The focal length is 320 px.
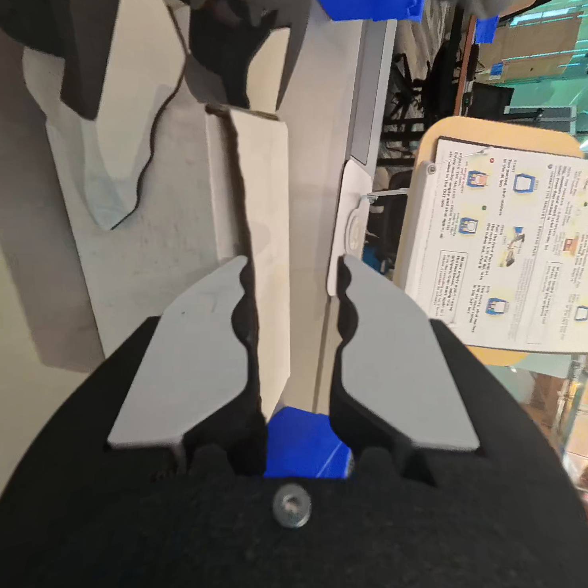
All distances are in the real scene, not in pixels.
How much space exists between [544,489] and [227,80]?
0.180 metres

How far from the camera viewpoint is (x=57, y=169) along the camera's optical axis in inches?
6.30

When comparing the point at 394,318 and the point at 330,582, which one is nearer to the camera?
the point at 330,582

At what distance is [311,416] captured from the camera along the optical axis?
1.479 feet

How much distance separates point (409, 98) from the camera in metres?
2.648

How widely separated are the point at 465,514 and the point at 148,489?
49 millimetres

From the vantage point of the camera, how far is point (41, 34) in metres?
0.096

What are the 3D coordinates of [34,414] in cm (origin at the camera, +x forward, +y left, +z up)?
(17.8, 14.2, -6.5)

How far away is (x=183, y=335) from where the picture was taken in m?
0.086

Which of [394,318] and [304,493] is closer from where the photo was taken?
[304,493]

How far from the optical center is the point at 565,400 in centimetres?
467.7

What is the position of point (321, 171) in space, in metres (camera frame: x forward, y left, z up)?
(0.433, -0.037, 0.169)

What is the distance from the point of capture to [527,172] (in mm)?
435

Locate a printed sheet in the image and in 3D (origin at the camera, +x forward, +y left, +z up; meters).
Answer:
(533, 253), at (0.460, -0.346, 0.060)

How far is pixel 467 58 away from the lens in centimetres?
192.0

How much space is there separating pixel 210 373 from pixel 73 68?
9.6 cm

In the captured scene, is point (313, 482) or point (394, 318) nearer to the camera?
point (313, 482)

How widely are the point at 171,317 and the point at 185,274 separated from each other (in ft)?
0.160
